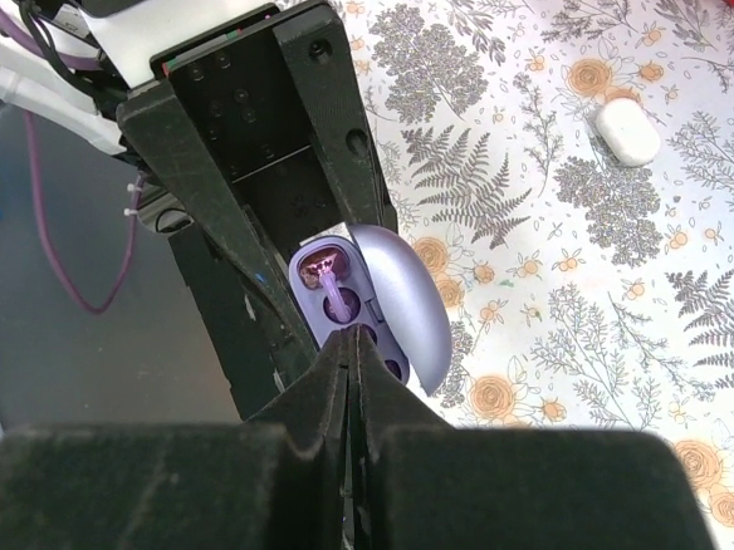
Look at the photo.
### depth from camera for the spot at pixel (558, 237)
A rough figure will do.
Around 47 centimeters

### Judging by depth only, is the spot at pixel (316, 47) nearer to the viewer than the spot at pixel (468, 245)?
Yep

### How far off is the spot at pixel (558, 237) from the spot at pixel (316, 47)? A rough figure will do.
Around 37 centimeters

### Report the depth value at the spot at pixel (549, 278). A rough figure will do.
Around 47 centimeters

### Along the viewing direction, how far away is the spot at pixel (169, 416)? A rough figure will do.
Around 53 centimeters

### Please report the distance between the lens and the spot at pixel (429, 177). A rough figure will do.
Around 51 centimeters

